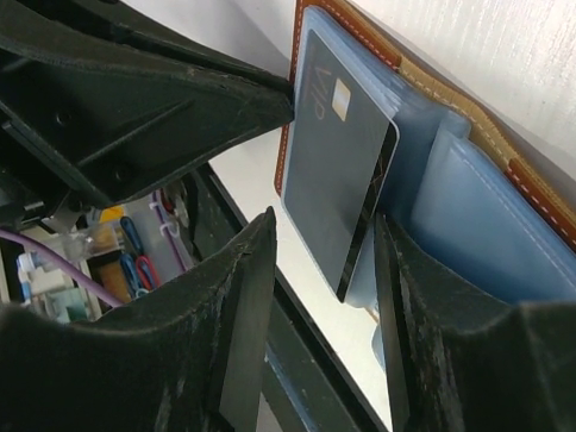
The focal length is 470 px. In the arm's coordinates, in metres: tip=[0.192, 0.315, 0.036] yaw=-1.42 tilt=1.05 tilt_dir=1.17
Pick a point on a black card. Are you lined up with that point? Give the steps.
Black card: pixel (344, 141)
Where the gripper would land if lowered vertically: (348, 215)
Gap right in the image ≈ -0.001 m
Gap up in the image ≈ 0.025 m
Image right, in the arm's axes = (cos(yaw), sin(yaw)) = (cos(-1.42), sin(-1.42)) = (0.150, -0.989)
Image up, in the arm's axes = (-sin(yaw), cos(yaw)) = (0.989, 0.150)
Move = gap right · image right + gap up · image up = -0.001 · (0.150, -0.989) + 0.025 · (0.989, 0.150) = (0.025, 0.005) m
New position = tip + move = (0.192, 0.315) + (0.025, 0.005) = (0.217, 0.320) m
Length of the move = √(0.025² + 0.005²) = 0.025 m
Lined up (within 0.02 m)? 0.025 ≥ 0.02, so no
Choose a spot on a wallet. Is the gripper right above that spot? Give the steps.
Wallet: pixel (461, 188)
Where the gripper would land if lowered vertically: (348, 215)
Gap right in the image ≈ 0.046 m
Gap up in the image ≈ 0.027 m
Image right, in the arm's axes = (cos(yaw), sin(yaw)) = (cos(-1.42), sin(-1.42)) = (0.150, -0.989)
Image up, in the arm's axes = (-sin(yaw), cos(yaw)) = (0.989, 0.150)
Move = gap right · image right + gap up · image up = 0.046 · (0.150, -0.989) + 0.027 · (0.989, 0.150) = (0.034, -0.041) m
New position = tip + move = (0.192, 0.315) + (0.034, -0.041) = (0.226, 0.274) m
Length of the move = √(0.034² + (-0.041)²) = 0.053 m
Lined up (within 0.02 m)? 0.053 ≥ 0.02, so no
